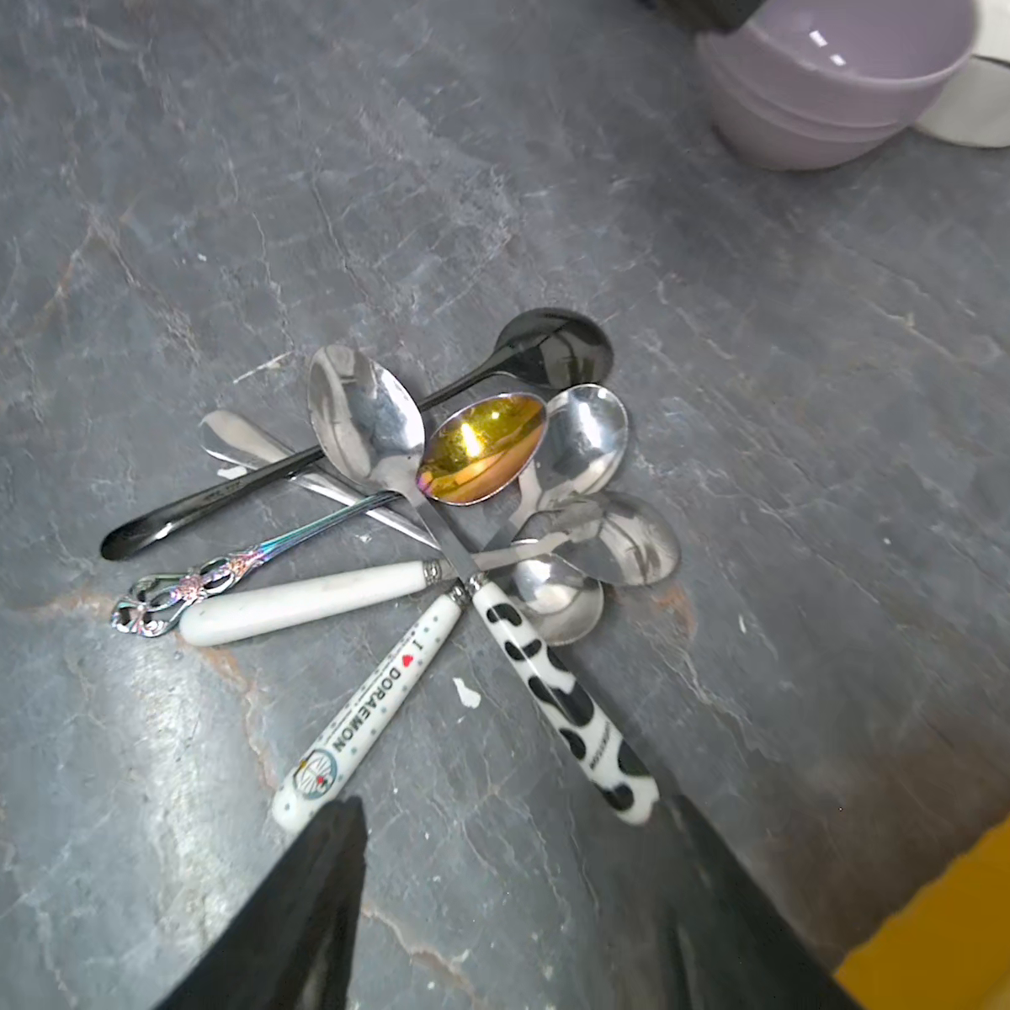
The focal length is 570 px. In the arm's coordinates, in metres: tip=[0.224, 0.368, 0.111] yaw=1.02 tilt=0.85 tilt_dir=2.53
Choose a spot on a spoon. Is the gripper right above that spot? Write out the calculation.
Spoon: pixel (553, 348)
Where the gripper would land: (488, 788)
Offset right in the picture ≈ 0.024 m
Offset up in the picture ≈ 0.159 m
Picture right, in the arm's axes = (cos(yaw), sin(yaw)) = (cos(1.02), sin(1.02)) = (0.523, 0.852)
Picture up, in the arm's axes = (-sin(yaw), cos(yaw)) = (-0.852, 0.523)
Move = offset right × picture right + offset up × picture up = 0.024 × (0.523, 0.852) + 0.159 × (-0.852, 0.523) = (-0.123, 0.104) m
Target = tip + move = (0.224, 0.368) + (-0.123, 0.104) = (0.101, 0.472) m
Distance to move = √((-0.123)² + 0.104²) = 0.161 m
Lined up (within 0.02 m)? 0.161 ≥ 0.02, so no
